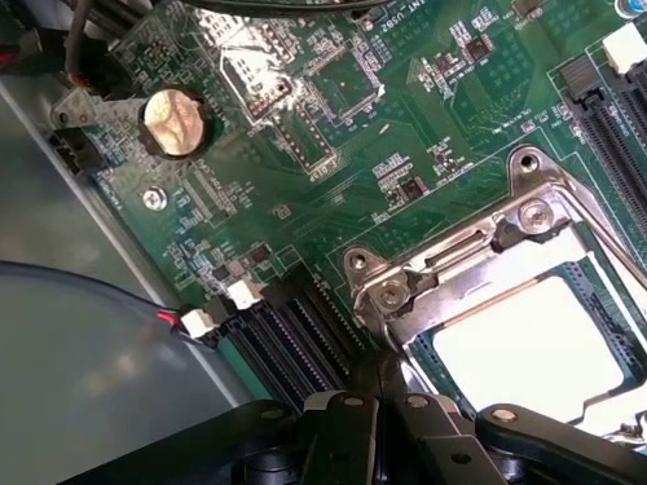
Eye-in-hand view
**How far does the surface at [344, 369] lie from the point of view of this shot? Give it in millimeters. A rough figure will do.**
169 mm.

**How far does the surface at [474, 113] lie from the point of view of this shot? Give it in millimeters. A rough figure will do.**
135 mm.

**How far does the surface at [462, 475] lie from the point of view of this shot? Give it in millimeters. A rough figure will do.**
80 mm.

